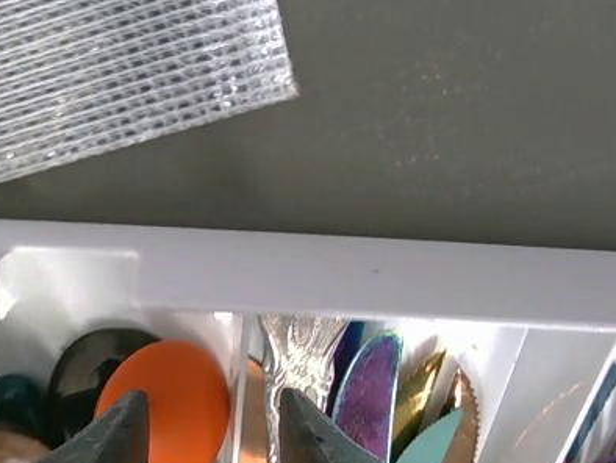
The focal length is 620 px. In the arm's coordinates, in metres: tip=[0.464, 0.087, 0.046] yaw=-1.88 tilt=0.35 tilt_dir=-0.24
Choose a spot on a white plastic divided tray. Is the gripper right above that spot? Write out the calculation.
White plastic divided tray: pixel (535, 319)
Spot straight below the gripper: (215, 360)
Gap right in the picture ≈ 0.066 m
Gap up in the picture ≈ 0.030 m
Picture right, in the arm's axes = (cos(yaw), sin(yaw)) = (cos(-1.88), sin(-1.88)) = (-0.304, -0.953)
Picture up, in the arm's axes = (-sin(yaw), cos(yaw)) = (0.953, -0.304)
Move = gap right · picture right + gap up · picture up = 0.066 · (-0.304, -0.953) + 0.030 · (0.953, -0.304) = (0.009, -0.072) m
New position = tip + move = (0.464, 0.087) + (0.009, -0.072) = (0.473, 0.015) m
Distance to move = √(0.009² + (-0.072)²) = 0.073 m
Lined up (within 0.02 m)? 0.073 ≥ 0.02, so no
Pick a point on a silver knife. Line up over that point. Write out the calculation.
Silver knife: pixel (302, 343)
Spot straight below the gripper: (215, 360)
Gap right in the picture ≈ 0.023 m
Gap up in the picture ≈ 0.005 m
Picture right, in the arm's axes = (cos(yaw), sin(yaw)) = (cos(-1.88), sin(-1.88)) = (-0.304, -0.953)
Picture up, in the arm's axes = (-sin(yaw), cos(yaw)) = (0.953, -0.304)
Move = gap right · picture right + gap up · picture up = 0.023 · (-0.304, -0.953) + 0.005 · (0.953, -0.304) = (-0.002, -0.023) m
New position = tip + move = (0.464, 0.087) + (-0.002, -0.023) = (0.462, 0.064) m
Distance to move = √((-0.002)² + (-0.023)²) = 0.023 m
Lined up already (within 0.02 m)? 0.023 ≥ 0.02, so no
